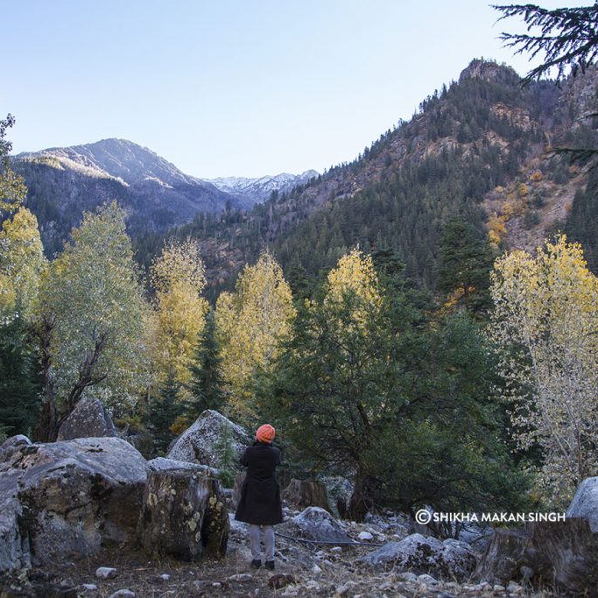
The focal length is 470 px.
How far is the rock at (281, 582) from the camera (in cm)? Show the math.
Edges: (267, 585), (294, 577)
Actual span ~ 29.1 cm
Span in pixels = sqrt((294 - 267)**2 + (585 - 577)**2) = 28 px
Depth = focal length * actual span / span in pixels = 470 * 29.1 / 28 = 488.5 cm
